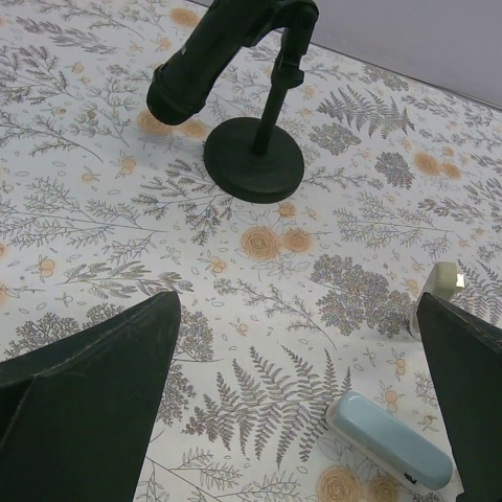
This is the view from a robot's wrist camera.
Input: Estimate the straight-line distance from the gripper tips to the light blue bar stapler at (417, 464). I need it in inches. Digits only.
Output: 9.4
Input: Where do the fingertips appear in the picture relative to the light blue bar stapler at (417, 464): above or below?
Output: above
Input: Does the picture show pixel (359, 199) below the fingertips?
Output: no
